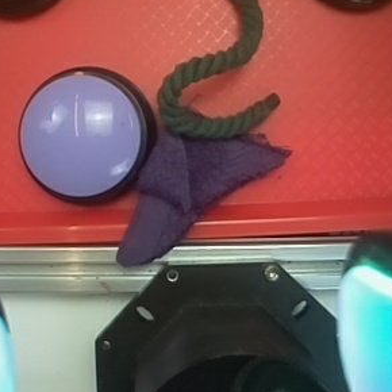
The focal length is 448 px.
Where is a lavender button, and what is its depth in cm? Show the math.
Position in the image: (82, 131)
Opposite edges: (50, 191), (120, 76)
Apparent size = sqrt((120 - 50)^2 + (191 - 76)^2) = 135 px
Actual size ≈ 7.9 cm
Depth = focal length * actual size / apparent size = 448 * 7.9 / 135 = 26.2 cm
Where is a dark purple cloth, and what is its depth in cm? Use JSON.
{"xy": [189, 179], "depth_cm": 26.4}
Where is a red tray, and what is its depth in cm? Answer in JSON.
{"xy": [380, 110], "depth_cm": 29.0}
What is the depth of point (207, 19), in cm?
28.8
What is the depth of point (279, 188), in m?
0.29
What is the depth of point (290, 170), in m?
0.29
